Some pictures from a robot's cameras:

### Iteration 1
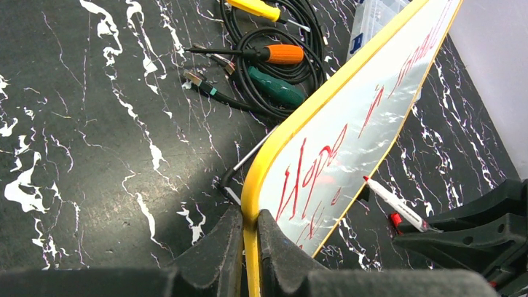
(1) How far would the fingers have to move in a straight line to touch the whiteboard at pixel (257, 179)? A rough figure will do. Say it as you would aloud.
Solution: Thirty-two millimetres

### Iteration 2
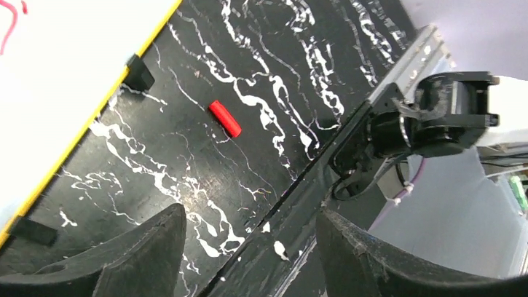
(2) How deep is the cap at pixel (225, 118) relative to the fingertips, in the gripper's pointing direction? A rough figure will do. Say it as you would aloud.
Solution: One hundred seventy-two millimetres
